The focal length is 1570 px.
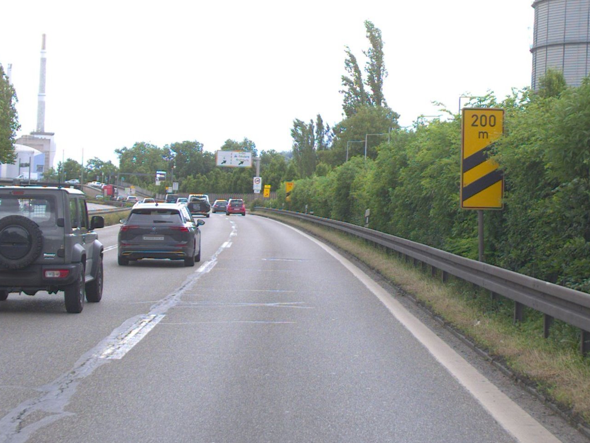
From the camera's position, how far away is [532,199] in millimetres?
21501

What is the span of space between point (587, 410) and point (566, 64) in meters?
46.2

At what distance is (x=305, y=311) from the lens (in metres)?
22.0

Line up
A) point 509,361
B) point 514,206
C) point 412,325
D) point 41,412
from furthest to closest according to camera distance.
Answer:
point 514,206 → point 412,325 → point 509,361 → point 41,412

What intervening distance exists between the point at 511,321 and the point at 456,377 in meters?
4.29

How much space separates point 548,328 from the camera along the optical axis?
53.2 feet

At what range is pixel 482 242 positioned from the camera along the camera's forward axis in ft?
82.9

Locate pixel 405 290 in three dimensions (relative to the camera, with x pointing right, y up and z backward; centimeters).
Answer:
(191, -118, -2712)

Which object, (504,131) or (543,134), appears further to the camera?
(504,131)

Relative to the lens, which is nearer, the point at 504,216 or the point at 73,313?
the point at 73,313

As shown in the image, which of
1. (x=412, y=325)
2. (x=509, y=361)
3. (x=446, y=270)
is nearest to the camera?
(x=509, y=361)

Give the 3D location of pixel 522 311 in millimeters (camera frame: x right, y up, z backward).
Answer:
(2679, -1051, -18450)

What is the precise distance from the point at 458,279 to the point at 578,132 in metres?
8.34

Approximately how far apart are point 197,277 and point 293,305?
7610mm

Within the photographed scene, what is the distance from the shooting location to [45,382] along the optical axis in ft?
43.4

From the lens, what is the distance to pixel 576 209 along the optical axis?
18795 mm

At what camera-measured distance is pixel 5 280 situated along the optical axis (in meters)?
19.9

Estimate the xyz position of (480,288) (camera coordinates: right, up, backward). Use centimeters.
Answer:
(257, -93, -2179)

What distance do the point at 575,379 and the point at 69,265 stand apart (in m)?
9.01

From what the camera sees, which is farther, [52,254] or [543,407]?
[52,254]

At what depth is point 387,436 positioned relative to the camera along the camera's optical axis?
1042 cm

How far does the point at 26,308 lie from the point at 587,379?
10.8 m

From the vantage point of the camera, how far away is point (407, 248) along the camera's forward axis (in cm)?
3768
